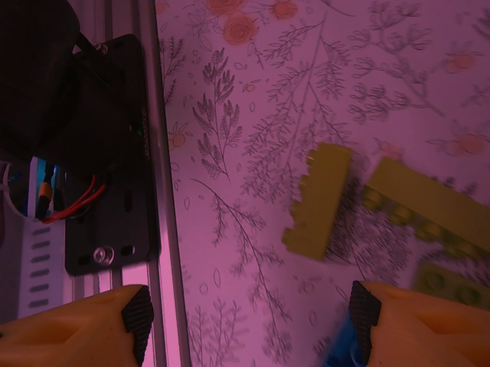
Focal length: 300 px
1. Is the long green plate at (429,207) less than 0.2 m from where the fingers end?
Yes.
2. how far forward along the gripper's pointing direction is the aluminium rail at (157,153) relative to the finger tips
0.150 m.
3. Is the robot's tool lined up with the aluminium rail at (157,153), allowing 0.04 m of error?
No.
